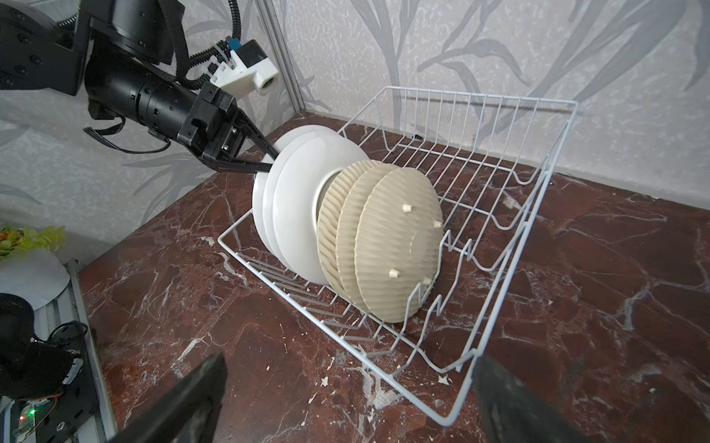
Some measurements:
Which way is the white plate at 326,154 from the gripper, left or right?
Left.

Need the vertical delta between the gripper's pointing axis and the white plate at 326,154 in gripper coordinates. I need it in centimetres.
Up: 1.5 cm.

I need the approach-axis distance from the fingertips to the white plate at 326,154. I need it in centimetres.
Approximately 27.7 cm.

